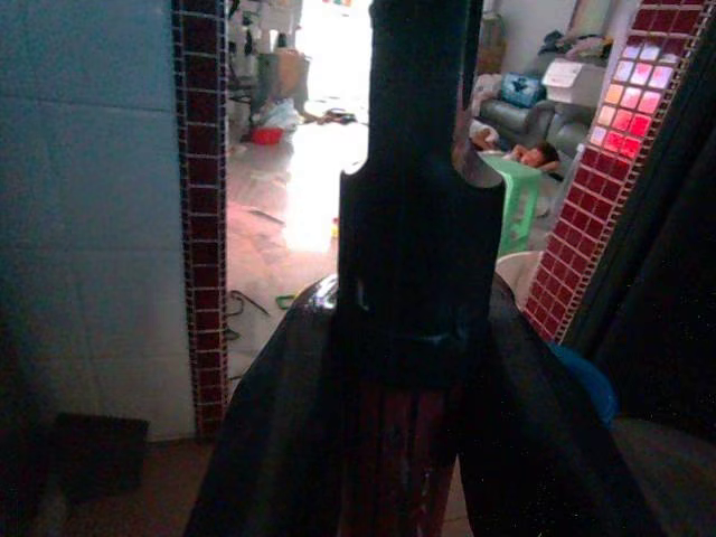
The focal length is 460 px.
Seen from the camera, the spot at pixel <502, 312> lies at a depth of 71 millimeters.
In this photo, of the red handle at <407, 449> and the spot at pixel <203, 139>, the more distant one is the spot at pixel <203, 139>.
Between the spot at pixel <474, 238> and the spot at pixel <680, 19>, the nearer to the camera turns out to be the spot at pixel <474, 238>.
